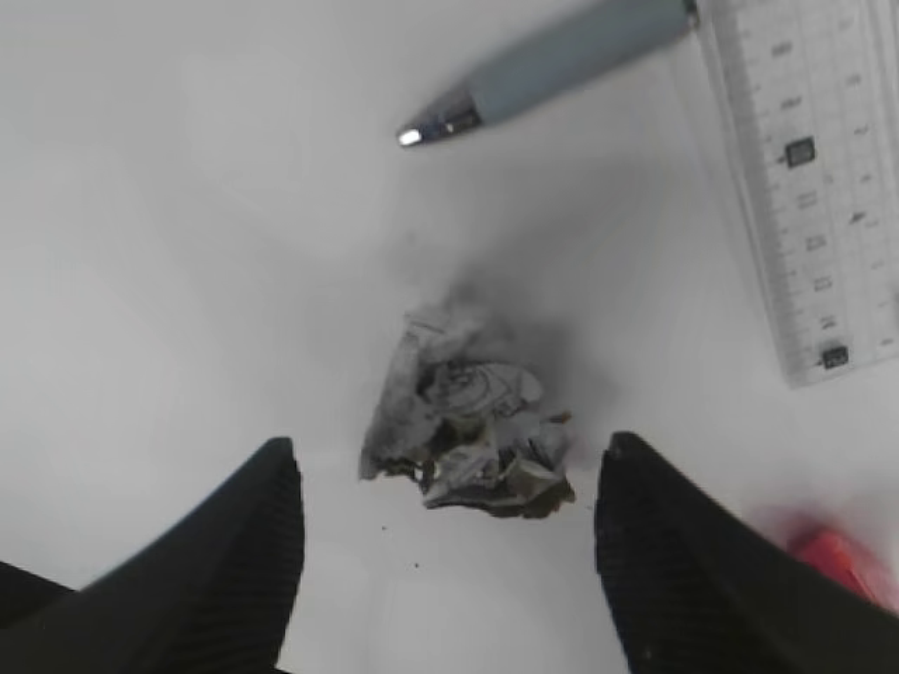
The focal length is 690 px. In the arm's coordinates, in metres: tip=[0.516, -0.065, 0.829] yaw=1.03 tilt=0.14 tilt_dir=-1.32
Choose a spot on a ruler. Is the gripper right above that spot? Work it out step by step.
Ruler: pixel (804, 69)
Spot straight below the gripper: (454, 381)
Offset right in the image: about 0.061 m
Offset up in the image: about 0.058 m
Image right, in the arm's axes = (cos(yaw), sin(yaw)) = (cos(1.03), sin(1.03)) = (0.515, 0.857)
Image up, in the arm's axes = (-sin(yaw), cos(yaw)) = (-0.857, 0.515)
Move = offset right * image right + offset up * image up = 0.061 * (0.515, 0.857) + 0.058 * (-0.857, 0.515) = (-0.018, 0.082) m
Target = tip + move = (0.516, -0.065) + (-0.018, 0.082) = (0.498, 0.017) m
Distance to move = sqrt((-0.018)^2 + 0.082^2) = 0.084 m
Lined up (within 0.02 m)? 0.084 >= 0.02, so no
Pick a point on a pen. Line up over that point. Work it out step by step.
Pen: pixel (615, 31)
Spot straight below the gripper: (454, 381)
Offset right in the image: about 0.026 m
Offset up in the image: about 0.064 m
Image right, in the arm's axes = (cos(yaw), sin(yaw)) = (cos(1.03), sin(1.03)) = (0.515, 0.857)
Image up, in the arm's axes = (-sin(yaw), cos(yaw)) = (-0.857, 0.515)
Move = offset right * image right + offset up * image up = 0.026 * (0.515, 0.857) + 0.064 * (-0.857, 0.515) = (-0.041, 0.055) m
Target = tip + move = (0.516, -0.065) + (-0.041, 0.055) = (0.475, -0.010) m
Distance to move = sqrt((-0.041)^2 + 0.055^2) = 0.069 m
Lined up already (within 0.02 m)? 0.069 >= 0.02, so no
